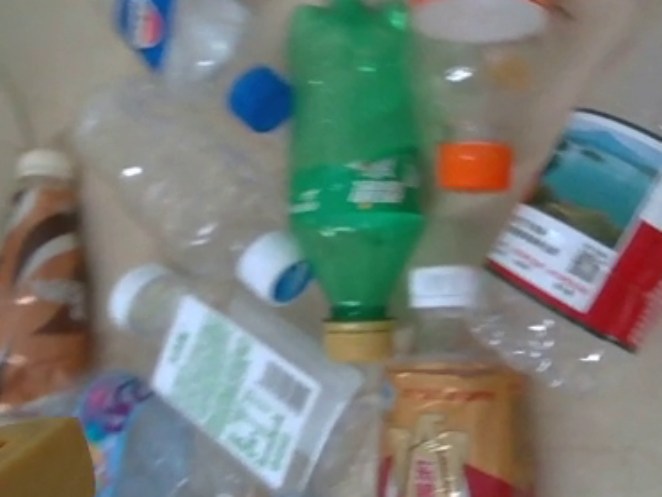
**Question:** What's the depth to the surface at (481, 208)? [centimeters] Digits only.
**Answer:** 31.1

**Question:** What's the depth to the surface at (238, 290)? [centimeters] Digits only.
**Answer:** 35.0

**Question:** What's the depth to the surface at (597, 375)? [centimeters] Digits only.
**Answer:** 22.7

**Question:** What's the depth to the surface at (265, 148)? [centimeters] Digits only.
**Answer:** 37.5

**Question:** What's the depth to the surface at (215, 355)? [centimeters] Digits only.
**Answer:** 34.4

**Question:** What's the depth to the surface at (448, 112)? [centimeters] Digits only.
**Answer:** 27.9

